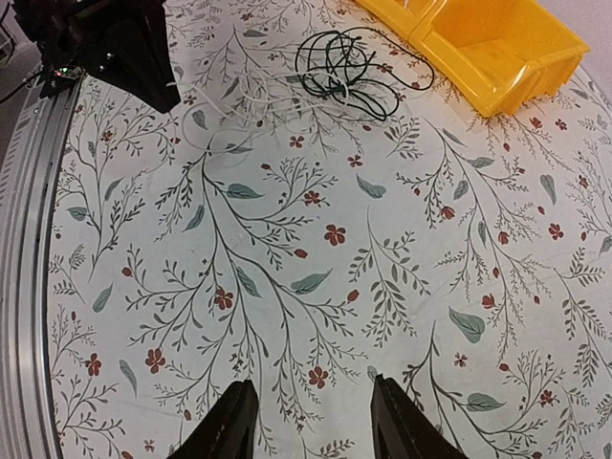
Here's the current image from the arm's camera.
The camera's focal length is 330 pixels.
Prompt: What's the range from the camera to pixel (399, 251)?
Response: Roughly 24 cm from the viewpoint.

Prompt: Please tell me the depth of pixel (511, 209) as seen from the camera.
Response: It's about 24 cm away.

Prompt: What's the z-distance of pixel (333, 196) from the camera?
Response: I'd say 26 cm.

